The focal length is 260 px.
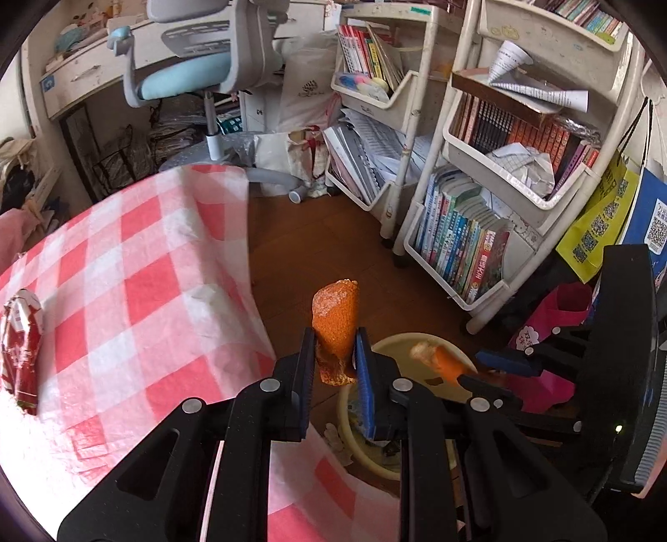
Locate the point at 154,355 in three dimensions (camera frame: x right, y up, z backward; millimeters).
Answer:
(-126, -60, -144)

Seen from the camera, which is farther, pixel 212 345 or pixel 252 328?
pixel 252 328

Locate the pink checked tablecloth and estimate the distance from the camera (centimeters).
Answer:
[139,292], 17.4 centimeters

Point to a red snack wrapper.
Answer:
(20, 350)

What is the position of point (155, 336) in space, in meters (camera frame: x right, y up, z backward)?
(-0.130, -0.048, -0.153)

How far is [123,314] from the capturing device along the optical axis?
0.16 metres

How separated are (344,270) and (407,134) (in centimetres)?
41.1

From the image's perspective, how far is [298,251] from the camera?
2.533 feet

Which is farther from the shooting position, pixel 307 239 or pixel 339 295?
pixel 307 239

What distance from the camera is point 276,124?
2.404ft

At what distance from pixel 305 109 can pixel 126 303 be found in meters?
0.75

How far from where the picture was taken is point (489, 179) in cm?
39.5

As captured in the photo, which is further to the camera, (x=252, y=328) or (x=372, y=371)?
(x=252, y=328)

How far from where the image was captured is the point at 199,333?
15.7 cm

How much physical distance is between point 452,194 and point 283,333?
0.53m

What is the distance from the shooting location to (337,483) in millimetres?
166

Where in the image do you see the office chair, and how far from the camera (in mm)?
(195, 71), 363 mm

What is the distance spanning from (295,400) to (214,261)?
179 mm

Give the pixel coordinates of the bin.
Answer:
(392, 340)

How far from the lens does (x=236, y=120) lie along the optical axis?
1050 mm

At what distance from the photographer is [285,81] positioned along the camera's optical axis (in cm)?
58.0
